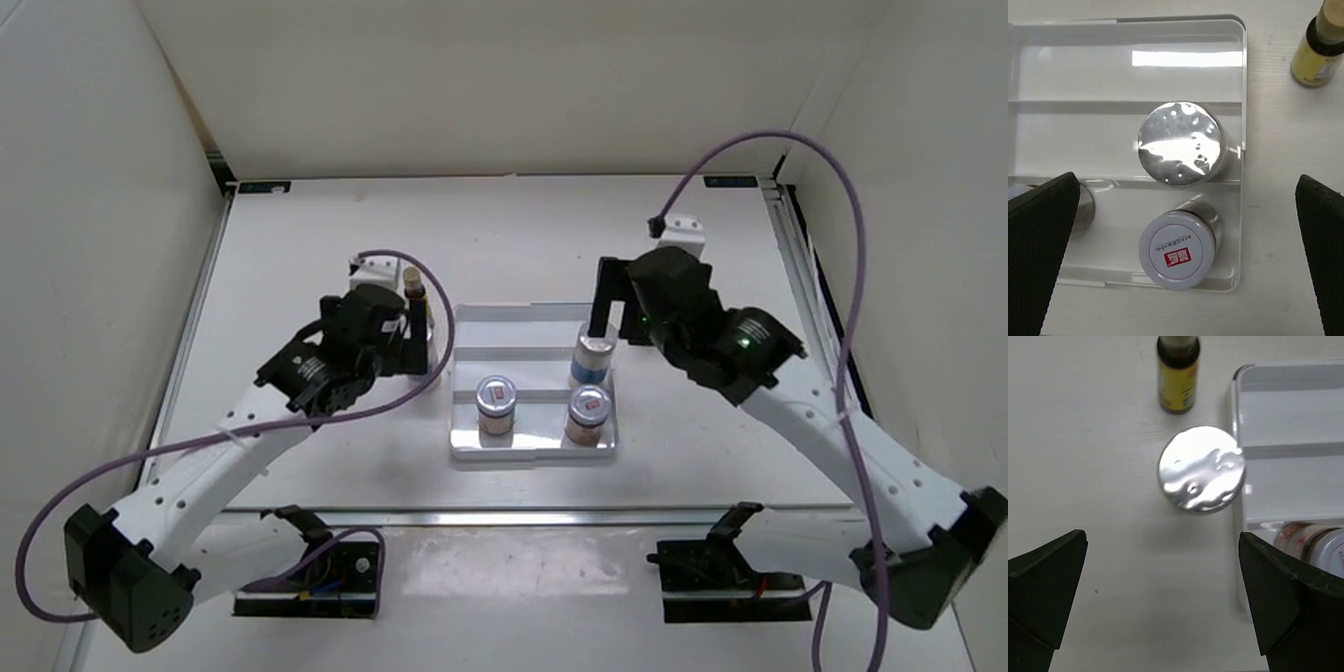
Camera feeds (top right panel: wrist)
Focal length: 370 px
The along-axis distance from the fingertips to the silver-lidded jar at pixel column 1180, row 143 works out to 70 mm.
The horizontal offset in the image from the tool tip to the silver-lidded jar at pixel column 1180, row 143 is 8 mm to the left.
